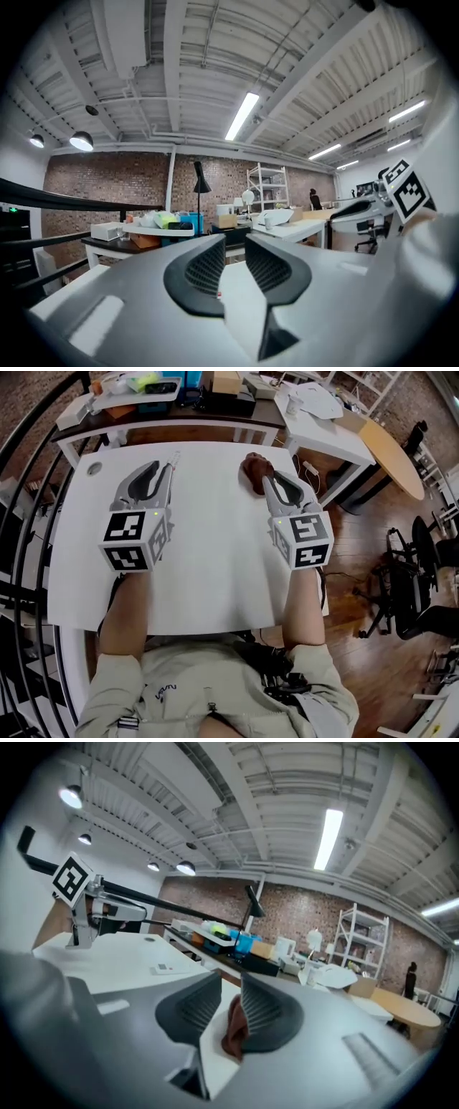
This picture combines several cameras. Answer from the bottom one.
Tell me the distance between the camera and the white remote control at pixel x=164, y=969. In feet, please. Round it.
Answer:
1 foot
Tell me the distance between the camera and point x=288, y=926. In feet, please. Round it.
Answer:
8 feet
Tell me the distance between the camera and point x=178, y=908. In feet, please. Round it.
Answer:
4 feet
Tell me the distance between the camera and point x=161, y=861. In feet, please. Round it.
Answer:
16 feet
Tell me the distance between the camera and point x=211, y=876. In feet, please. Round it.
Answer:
12 feet
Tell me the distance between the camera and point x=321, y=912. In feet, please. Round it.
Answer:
7 feet
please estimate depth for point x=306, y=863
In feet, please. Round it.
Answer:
7 feet
